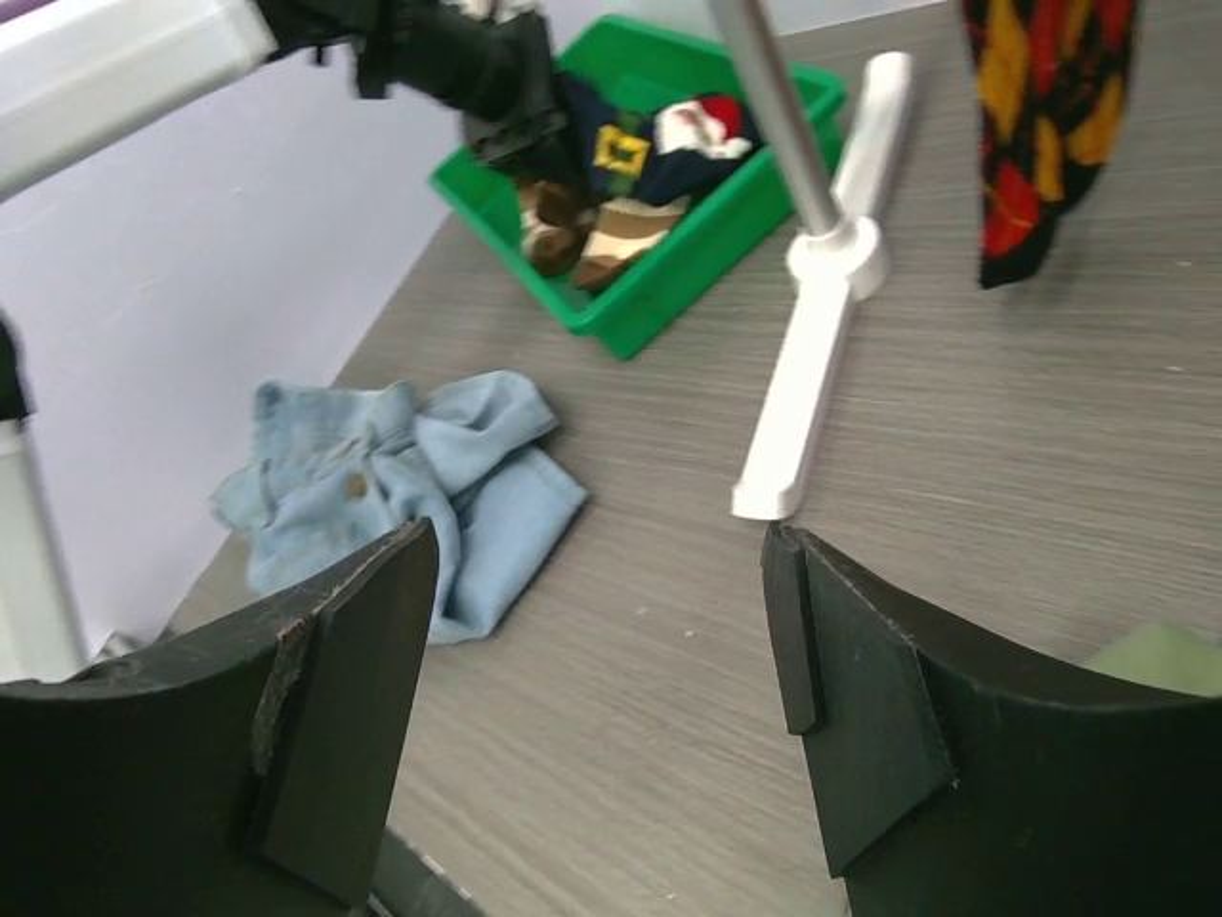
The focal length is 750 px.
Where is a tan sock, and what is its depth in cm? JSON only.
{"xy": [558, 220], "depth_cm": 60.8}
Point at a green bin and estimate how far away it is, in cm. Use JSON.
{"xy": [646, 67], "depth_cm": 74.9}
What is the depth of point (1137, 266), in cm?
38.3
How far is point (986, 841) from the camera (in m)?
0.067
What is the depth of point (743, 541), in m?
0.419
